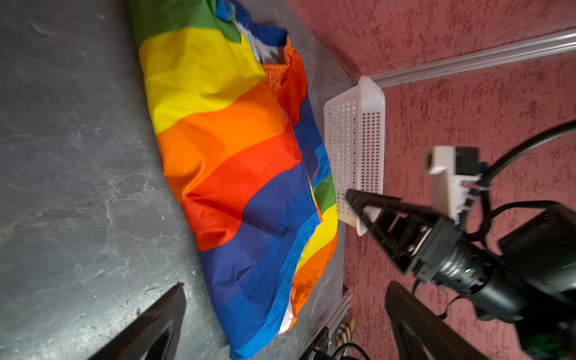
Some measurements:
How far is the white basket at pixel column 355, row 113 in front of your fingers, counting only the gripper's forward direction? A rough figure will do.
Close to 0.39 m.

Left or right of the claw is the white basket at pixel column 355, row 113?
Right.

